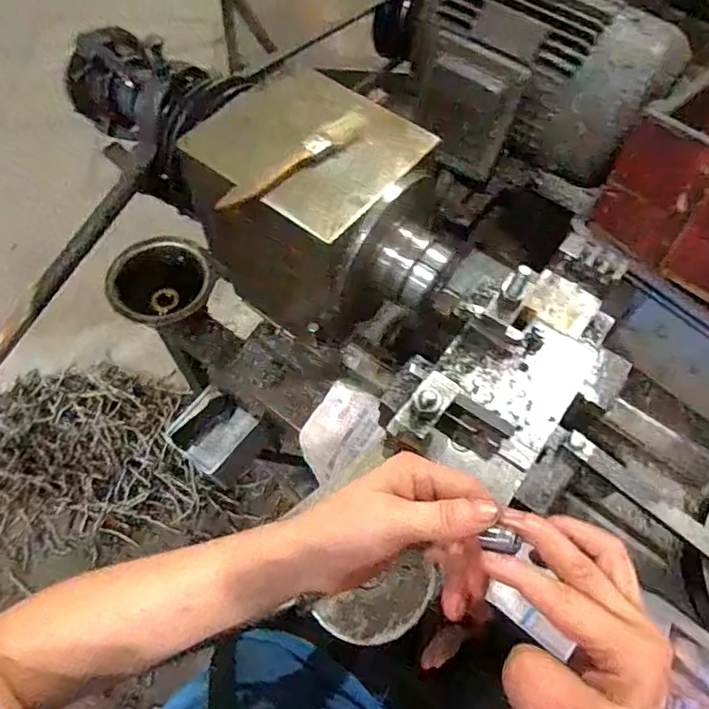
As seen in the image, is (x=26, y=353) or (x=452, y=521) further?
(x=26, y=353)

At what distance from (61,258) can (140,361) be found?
1118 millimetres

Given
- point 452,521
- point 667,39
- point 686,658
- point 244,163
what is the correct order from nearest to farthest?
point 452,521
point 244,163
point 686,658
point 667,39

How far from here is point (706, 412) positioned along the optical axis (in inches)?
25.63

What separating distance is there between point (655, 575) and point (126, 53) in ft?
2.412

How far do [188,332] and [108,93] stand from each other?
29.9 cm

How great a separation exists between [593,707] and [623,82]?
1.934ft

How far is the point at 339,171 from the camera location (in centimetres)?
43.4

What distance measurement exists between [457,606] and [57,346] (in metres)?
1.360

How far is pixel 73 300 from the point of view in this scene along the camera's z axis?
53.05 inches

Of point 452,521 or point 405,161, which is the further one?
point 405,161

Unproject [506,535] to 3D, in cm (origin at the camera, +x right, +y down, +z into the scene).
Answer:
(8.0, 9.5, 27.3)

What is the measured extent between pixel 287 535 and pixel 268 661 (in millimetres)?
322

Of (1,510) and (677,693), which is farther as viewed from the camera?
(1,510)

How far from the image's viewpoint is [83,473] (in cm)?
123.9

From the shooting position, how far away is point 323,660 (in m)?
0.541

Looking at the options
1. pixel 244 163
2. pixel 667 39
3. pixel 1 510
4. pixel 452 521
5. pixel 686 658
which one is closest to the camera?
pixel 452 521

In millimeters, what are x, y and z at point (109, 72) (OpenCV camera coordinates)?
(-260, -300, 555)

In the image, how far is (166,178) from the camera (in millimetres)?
551

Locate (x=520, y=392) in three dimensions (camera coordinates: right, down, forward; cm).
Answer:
(14.6, 3.3, 45.3)

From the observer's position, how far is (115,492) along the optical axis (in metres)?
1.248

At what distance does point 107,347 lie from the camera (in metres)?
1.461

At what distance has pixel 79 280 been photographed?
4.390 ft
